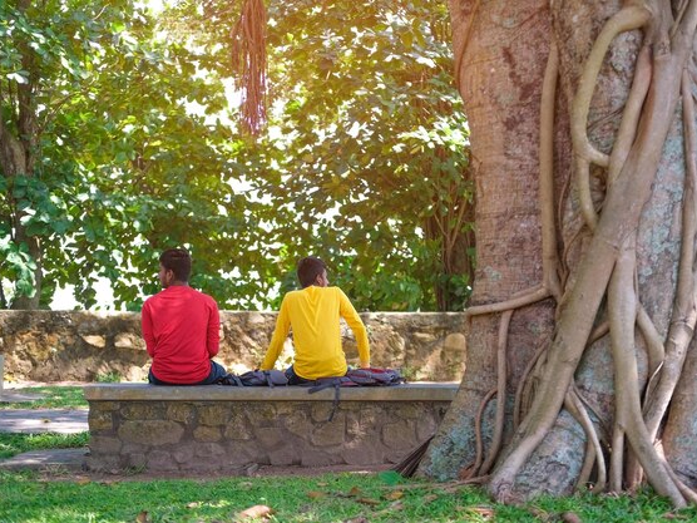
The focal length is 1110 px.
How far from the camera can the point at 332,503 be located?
5.46 m

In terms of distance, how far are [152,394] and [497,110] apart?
318cm

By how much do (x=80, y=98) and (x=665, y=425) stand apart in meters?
12.4

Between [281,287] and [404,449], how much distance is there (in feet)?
23.9

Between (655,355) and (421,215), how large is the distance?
9.83 meters

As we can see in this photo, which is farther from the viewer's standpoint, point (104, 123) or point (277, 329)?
point (104, 123)

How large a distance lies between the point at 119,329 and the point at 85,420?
310 cm

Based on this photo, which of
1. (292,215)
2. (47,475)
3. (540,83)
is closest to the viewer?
(540,83)

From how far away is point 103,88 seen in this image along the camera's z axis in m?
15.9

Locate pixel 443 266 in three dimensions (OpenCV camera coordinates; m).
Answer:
(1.36, 0.07, 15.90)

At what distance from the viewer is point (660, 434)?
542 centimetres

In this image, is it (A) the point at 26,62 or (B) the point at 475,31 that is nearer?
(B) the point at 475,31

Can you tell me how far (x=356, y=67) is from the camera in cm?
1455

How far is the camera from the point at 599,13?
565 cm

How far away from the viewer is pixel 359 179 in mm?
15093

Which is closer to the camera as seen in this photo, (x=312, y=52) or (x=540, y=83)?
(x=540, y=83)

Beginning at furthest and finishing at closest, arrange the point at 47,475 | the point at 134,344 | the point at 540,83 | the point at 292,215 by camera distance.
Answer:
the point at 292,215 → the point at 134,344 → the point at 47,475 → the point at 540,83

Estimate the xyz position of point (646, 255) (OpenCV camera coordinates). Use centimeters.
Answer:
(147, -3, 544)

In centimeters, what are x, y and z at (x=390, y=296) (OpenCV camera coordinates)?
(57, 48, 1504)

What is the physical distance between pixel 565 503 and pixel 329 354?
312 centimetres

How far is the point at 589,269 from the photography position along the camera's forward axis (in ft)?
17.7

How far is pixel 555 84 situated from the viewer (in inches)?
231

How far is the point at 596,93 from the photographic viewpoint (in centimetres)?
560
